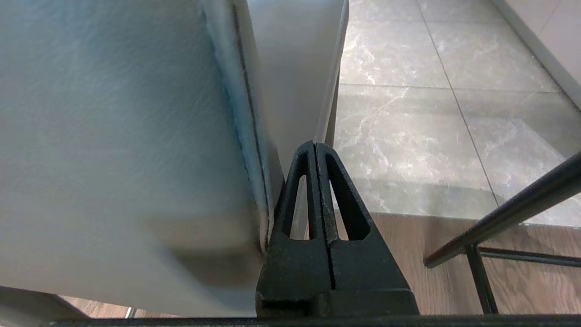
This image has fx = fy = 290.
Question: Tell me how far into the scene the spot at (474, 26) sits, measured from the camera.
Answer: Approximately 1.518m.

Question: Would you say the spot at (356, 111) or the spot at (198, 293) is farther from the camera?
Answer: The spot at (356, 111).

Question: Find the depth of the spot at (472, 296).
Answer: Approximately 0.685m.

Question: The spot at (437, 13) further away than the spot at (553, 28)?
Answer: Yes.

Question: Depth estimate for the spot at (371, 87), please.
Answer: Approximately 1.208m.

